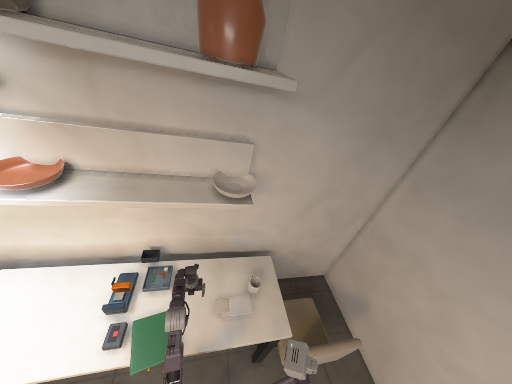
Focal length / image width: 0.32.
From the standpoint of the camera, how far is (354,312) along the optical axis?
2.015 metres

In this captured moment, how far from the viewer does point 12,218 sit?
1.172 m

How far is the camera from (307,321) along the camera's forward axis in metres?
1.591

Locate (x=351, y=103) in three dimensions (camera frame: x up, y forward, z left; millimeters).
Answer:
(527, 1105, -568)

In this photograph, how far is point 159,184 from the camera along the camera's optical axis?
1.017 meters

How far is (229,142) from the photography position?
1036 millimetres

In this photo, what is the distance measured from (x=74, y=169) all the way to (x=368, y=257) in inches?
94.62

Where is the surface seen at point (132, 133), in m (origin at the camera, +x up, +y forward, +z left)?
(0.288, 0.915, 0.609)

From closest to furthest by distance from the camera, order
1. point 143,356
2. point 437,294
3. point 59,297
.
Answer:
point 143,356, point 59,297, point 437,294

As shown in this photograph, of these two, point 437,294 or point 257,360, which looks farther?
point 257,360

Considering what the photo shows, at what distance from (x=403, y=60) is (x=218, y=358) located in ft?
8.437

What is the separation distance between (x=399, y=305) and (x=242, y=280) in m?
1.340

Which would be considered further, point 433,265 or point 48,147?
point 433,265

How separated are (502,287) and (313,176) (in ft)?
3.931

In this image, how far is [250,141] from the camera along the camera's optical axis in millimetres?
1139

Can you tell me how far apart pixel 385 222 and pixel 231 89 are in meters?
1.726

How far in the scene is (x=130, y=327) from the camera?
44.51 inches

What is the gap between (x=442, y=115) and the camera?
4.185ft

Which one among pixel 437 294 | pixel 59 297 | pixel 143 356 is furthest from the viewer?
pixel 437 294

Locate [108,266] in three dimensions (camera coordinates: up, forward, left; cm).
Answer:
(-55.3, 137.9, 109.5)

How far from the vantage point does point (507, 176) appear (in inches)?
40.63

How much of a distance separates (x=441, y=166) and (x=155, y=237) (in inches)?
87.26

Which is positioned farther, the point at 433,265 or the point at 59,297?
the point at 433,265
